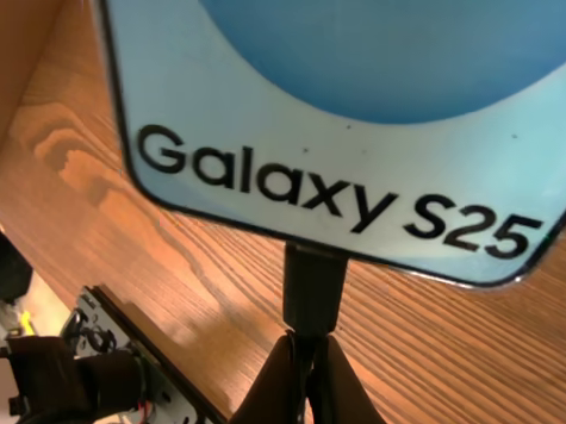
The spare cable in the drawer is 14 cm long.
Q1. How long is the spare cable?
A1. 14 cm.

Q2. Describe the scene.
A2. A light blue, rounded-corner panel with a dark edge and printed lettering fills the top of the view, with a black connector-like piece at its lower edge. Black gripper fingers reach in from the bottom, over a brown wooden surface. Some dark mechanical parts are visible at the lower left.

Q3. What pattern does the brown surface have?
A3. Wood grain.

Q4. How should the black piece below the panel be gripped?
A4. Grip it gently by its sides and keep it straight, without twisting or bending it.

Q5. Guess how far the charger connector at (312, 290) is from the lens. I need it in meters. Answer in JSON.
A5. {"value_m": 0.082}

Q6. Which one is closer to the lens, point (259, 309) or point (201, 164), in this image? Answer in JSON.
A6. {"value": "point (201, 164)"}

